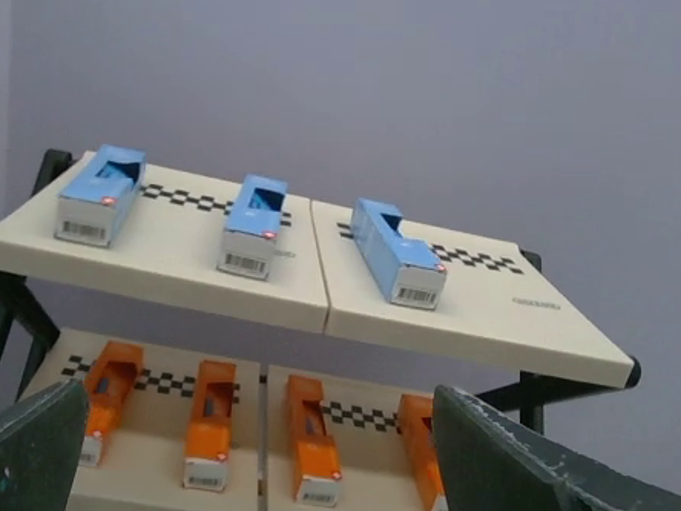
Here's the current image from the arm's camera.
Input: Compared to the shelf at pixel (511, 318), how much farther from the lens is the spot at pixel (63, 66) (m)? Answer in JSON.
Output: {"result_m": 0.178}
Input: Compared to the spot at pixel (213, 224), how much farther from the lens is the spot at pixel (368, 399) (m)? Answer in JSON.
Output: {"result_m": 0.183}
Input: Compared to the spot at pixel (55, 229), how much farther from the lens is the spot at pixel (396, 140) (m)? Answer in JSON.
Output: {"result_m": 0.339}
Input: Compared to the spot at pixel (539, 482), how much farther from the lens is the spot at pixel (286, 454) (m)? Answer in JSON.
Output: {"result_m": 0.464}
